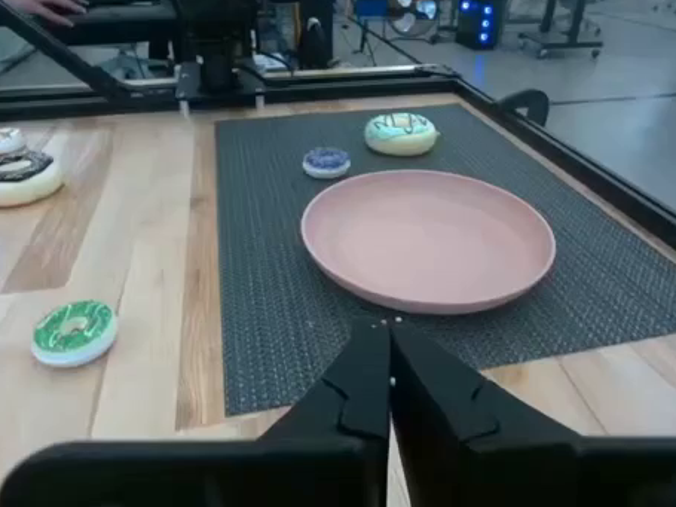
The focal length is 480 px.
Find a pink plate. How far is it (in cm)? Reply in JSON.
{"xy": [425, 238], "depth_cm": 40.5}
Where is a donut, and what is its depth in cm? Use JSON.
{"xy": [14, 179], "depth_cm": 45.3}
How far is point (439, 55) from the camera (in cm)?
358.8
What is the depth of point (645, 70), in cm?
354.0
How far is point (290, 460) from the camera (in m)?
0.035
